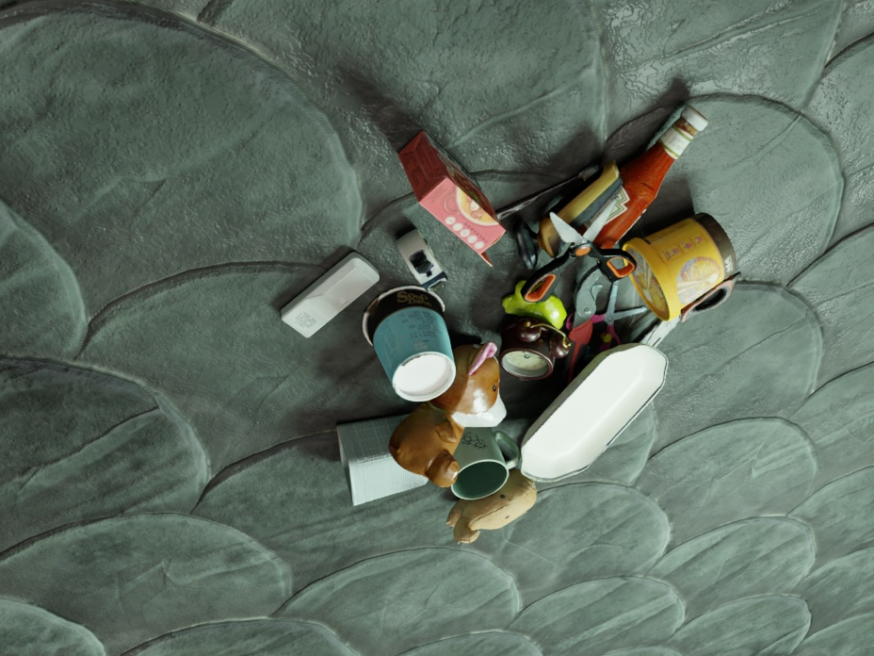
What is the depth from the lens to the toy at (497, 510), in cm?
129.3
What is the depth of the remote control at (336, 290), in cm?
105.5
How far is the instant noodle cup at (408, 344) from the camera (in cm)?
108.4
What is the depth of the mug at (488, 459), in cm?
125.6
